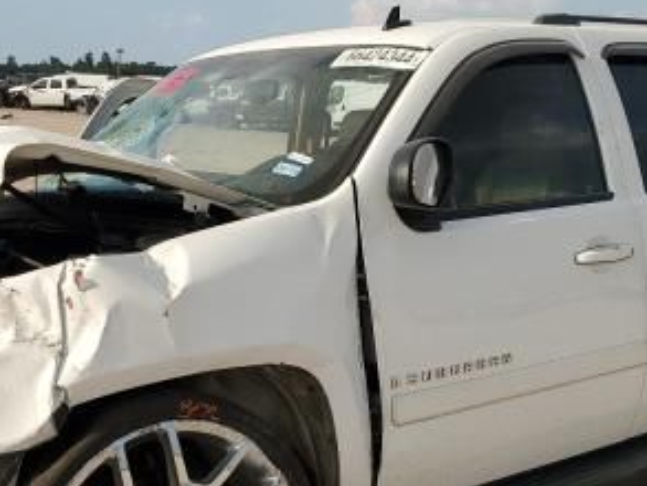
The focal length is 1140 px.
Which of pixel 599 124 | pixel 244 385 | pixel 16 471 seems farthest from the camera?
pixel 599 124

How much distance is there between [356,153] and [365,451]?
34.1 inches

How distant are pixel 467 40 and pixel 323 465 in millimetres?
1447

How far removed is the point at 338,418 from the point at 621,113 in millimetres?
1653

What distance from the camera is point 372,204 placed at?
10.7 feet

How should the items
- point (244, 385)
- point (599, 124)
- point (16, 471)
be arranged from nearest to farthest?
point (16, 471) < point (244, 385) < point (599, 124)

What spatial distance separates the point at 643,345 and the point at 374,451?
1.22m

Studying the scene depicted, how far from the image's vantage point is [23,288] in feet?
8.88

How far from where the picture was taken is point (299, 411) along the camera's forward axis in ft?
10.5

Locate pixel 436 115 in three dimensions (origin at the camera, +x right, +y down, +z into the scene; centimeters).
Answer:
(34, -38, 352)

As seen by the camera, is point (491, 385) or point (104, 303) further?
point (491, 385)

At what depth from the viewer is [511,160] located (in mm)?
3695

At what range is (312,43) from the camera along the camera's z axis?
417 centimetres

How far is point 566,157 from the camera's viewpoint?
3.86 m

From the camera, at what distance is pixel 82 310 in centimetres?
269

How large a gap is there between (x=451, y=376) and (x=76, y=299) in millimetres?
1195

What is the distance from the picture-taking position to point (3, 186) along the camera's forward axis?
10.1 feet

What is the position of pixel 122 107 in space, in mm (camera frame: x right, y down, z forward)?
(-862, -578, 4956)

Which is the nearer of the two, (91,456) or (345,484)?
(91,456)

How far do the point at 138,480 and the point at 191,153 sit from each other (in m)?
1.31

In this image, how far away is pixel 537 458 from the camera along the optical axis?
3.77 m

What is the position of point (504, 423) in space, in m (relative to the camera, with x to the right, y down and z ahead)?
(0.57, 0.57, 3.56)
